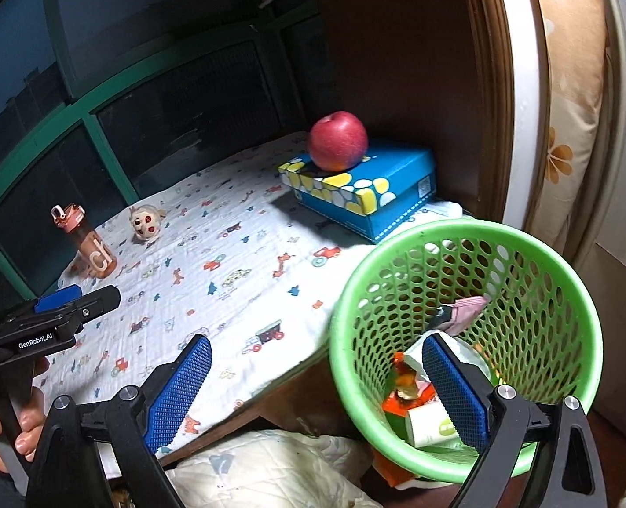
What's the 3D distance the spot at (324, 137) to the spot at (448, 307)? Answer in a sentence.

A straight line from the spot at (324, 137) to the spot at (448, 307) would be 27.5 centimeters long.

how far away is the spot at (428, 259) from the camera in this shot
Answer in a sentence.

The spot at (428, 259) is at a depth of 30.7 centimeters.

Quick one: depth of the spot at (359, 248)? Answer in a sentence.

Measured from the camera, the spot at (359, 248) is 36.9 centimeters away.

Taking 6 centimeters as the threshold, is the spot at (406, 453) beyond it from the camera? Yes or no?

yes

